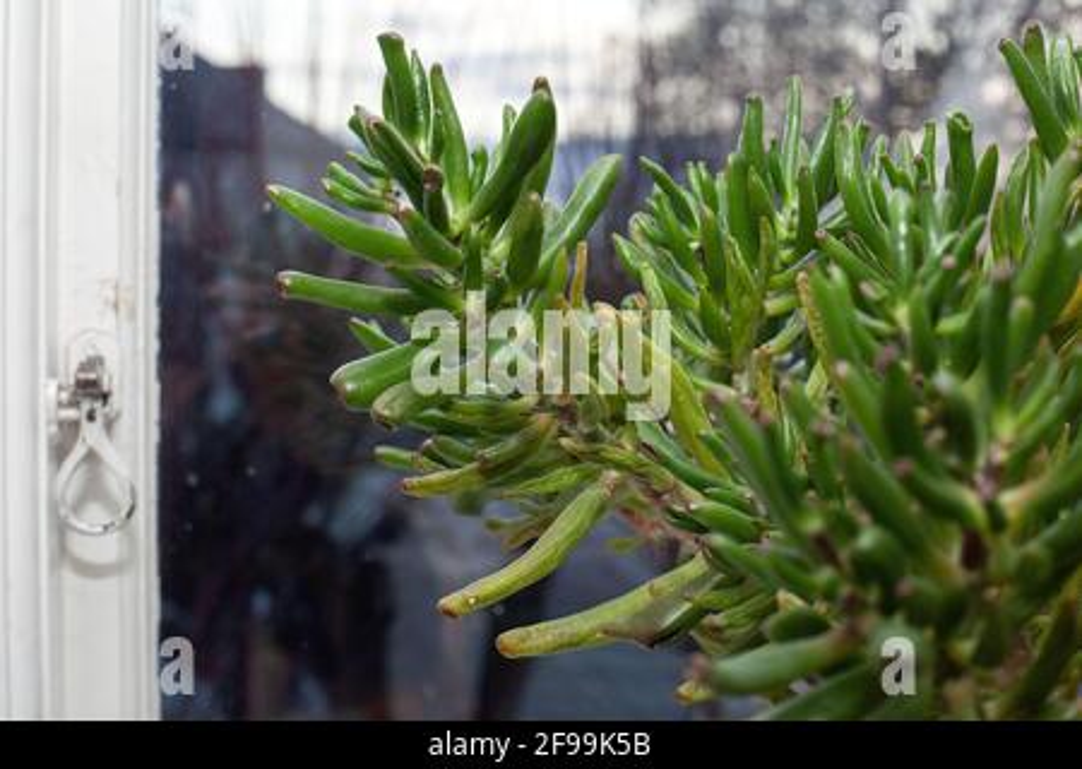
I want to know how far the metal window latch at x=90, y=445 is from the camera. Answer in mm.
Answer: 636 mm.
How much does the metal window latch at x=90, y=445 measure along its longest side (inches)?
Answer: 2.4 in.
